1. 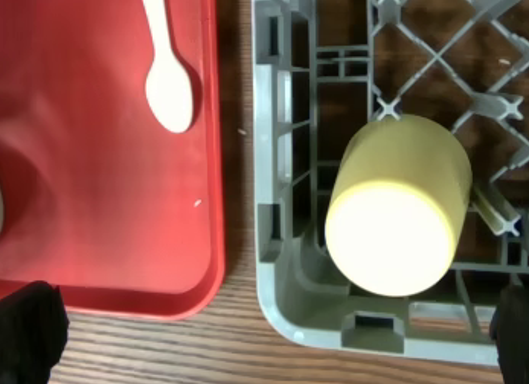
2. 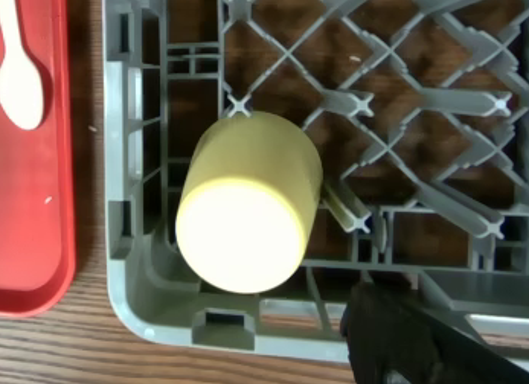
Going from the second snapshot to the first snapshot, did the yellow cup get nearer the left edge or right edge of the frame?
right edge
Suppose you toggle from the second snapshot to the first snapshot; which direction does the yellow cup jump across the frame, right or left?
right
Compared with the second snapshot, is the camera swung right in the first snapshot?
no
